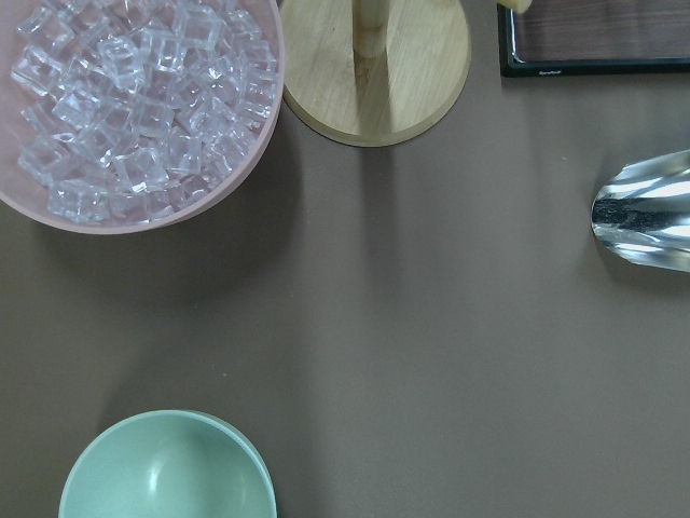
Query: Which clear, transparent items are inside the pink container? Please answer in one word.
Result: Cubes
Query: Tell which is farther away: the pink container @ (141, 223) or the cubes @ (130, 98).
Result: the cubes
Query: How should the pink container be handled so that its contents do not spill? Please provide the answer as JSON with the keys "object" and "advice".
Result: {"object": "pink container", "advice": "Grip it securely, keep it level and move it slowly."}
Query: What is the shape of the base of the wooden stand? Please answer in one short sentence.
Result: The base of the wooden stand is round.
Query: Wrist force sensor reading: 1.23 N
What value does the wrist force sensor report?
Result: It reports 1.23 N.
